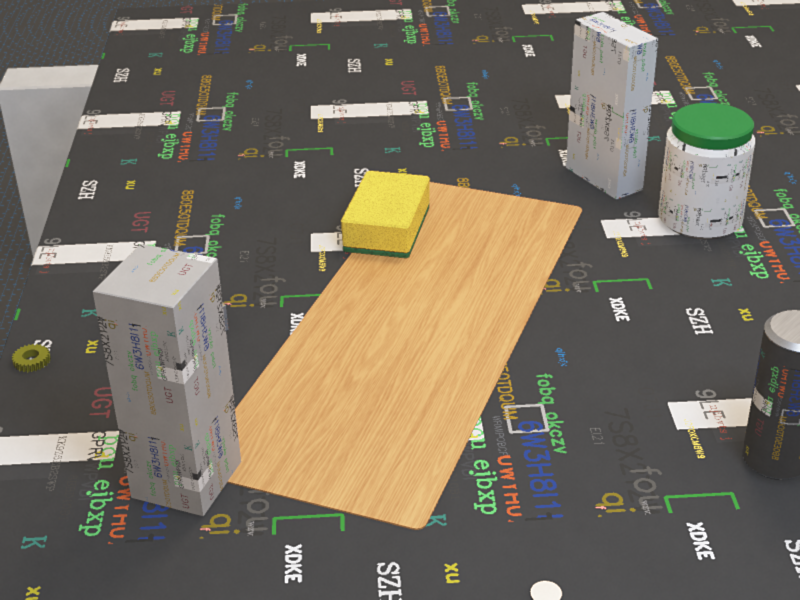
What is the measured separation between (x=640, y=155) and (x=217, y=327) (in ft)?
1.986

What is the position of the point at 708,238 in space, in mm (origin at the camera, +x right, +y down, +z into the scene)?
(319, -64, 1316)

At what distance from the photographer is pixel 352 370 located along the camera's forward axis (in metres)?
1.144

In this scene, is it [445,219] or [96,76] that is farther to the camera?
[96,76]

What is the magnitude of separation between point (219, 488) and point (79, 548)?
116mm

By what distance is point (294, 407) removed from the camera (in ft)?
3.615

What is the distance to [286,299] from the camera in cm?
124.2

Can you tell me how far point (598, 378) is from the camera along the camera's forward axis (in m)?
1.130

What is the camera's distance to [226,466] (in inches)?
40.04

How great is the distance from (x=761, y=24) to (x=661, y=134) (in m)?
0.383

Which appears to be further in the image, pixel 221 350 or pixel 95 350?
pixel 95 350

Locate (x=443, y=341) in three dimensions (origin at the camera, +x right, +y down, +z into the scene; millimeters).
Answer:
(40, 38, 1177)

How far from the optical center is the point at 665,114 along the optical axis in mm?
1558

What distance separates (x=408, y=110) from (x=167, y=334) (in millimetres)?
752

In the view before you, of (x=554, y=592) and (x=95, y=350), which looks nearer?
(x=554, y=592)

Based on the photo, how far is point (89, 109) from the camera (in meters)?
1.601

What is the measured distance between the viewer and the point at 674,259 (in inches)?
50.71
